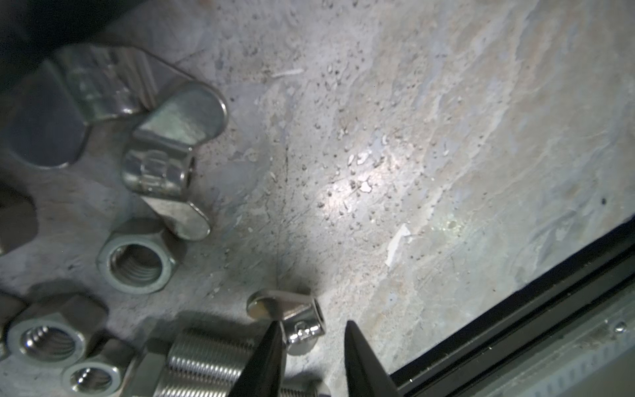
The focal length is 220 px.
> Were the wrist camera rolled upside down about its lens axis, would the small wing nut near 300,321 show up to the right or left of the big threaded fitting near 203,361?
Left
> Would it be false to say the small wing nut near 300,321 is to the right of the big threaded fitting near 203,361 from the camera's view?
No
